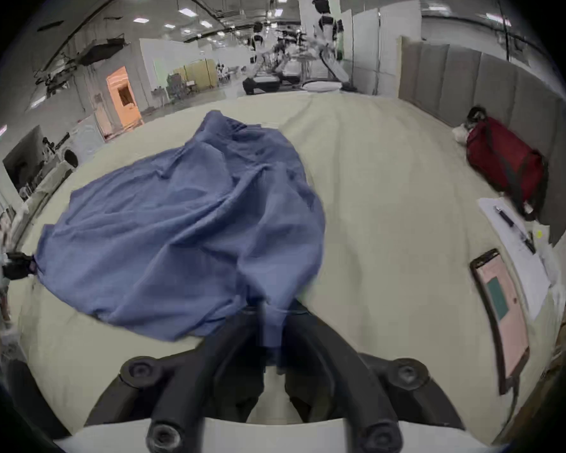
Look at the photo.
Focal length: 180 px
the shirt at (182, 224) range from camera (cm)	13
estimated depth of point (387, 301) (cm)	11
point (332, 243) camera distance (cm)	15
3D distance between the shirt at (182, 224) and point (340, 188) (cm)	17
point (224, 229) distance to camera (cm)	13
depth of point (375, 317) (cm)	11
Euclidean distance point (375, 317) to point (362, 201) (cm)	12
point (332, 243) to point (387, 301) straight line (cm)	7
